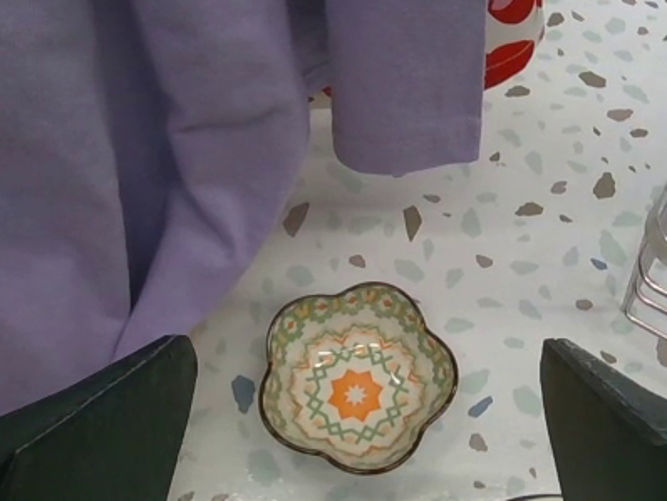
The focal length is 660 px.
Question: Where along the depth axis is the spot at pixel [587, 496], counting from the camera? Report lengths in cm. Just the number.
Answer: 11.0

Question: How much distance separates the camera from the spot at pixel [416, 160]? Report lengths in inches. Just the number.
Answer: 11.1

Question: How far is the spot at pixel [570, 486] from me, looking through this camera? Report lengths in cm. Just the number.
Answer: 11.9

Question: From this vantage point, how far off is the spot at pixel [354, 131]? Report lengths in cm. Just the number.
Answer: 27.6

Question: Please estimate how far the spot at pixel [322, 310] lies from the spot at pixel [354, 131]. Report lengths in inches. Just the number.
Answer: 4.6

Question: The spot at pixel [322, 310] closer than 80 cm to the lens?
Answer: Yep

